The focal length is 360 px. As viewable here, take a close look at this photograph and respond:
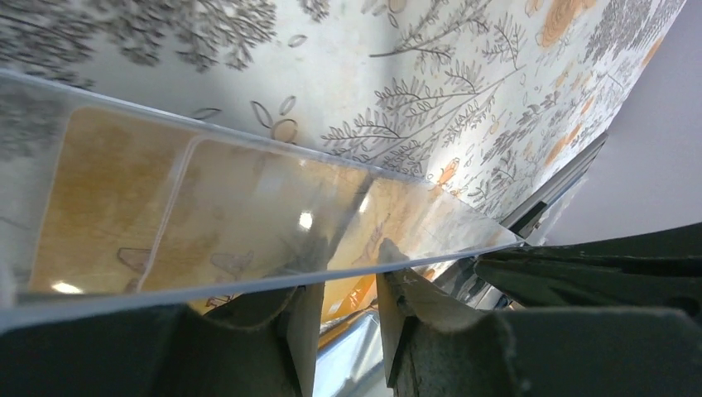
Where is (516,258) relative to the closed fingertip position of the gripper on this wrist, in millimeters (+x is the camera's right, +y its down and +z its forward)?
(78, 7, 15)

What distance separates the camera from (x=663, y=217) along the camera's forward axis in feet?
1.91

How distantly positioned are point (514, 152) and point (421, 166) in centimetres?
14.0

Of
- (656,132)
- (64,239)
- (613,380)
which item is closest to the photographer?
(613,380)

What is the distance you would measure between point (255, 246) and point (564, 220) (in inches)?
30.24

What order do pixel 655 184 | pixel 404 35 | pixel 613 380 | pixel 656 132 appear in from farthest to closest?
pixel 655 184 → pixel 656 132 → pixel 404 35 → pixel 613 380

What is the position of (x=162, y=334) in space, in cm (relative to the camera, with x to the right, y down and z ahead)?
(-1.7, 1.2, 3.2)

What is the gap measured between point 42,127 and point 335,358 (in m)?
0.23

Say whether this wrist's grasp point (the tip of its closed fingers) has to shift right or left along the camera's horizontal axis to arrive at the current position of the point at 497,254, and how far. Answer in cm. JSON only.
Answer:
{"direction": "right", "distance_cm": 7.2}

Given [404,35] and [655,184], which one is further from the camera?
[655,184]

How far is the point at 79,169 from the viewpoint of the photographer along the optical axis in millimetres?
77

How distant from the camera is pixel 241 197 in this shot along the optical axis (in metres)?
0.11

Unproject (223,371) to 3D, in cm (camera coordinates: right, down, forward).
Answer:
(-1.6, 2.1, 4.5)

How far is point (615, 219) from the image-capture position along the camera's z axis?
646 millimetres

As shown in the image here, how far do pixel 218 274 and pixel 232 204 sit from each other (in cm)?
2.1

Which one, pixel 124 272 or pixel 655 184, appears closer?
pixel 124 272

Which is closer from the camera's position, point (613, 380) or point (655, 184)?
point (613, 380)

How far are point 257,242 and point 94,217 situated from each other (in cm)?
4.6

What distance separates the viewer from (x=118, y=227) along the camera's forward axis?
87 mm

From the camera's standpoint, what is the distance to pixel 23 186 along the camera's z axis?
0.235 ft

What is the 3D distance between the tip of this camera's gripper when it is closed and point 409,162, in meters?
0.06

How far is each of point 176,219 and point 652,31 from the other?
1.717 ft

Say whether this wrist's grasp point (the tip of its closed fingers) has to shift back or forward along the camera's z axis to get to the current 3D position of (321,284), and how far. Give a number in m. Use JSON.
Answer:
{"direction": "back", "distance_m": 0.024}

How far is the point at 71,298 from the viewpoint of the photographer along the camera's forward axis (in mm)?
81

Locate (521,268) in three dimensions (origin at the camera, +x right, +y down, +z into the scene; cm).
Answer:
(7.5, 2.9, 15.8)

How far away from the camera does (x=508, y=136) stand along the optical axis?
10.48 inches

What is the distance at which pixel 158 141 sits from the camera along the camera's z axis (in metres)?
0.09
